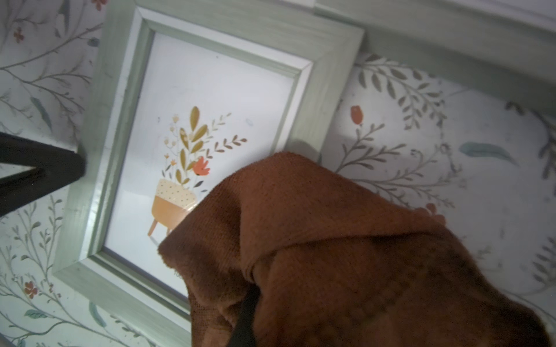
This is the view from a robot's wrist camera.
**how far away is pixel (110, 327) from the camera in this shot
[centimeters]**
Around 15.7 centimeters.

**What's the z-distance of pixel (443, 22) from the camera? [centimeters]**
Roughly 7.7 centimeters from the viewpoint.

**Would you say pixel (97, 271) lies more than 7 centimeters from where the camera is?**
Yes.

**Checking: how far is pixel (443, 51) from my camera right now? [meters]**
Depth: 0.080 meters.

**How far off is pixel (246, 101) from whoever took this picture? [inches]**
It's roughly 4.5 inches from the lens.

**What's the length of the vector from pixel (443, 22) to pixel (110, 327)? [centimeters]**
Straight line: 27.7 centimeters.

